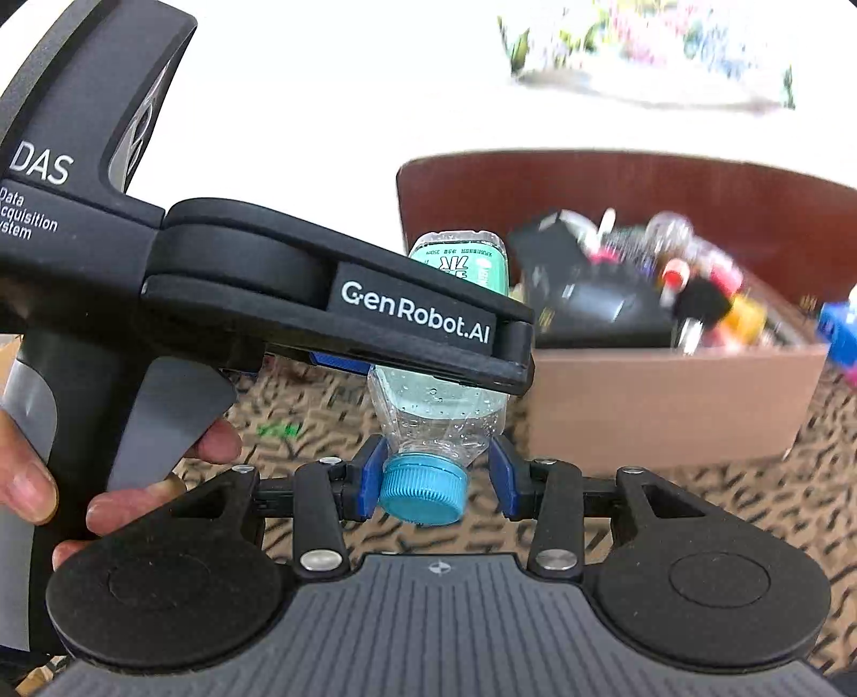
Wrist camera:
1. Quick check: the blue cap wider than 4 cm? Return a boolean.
False
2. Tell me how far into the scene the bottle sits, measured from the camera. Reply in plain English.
Its depth is about 12.2 cm.
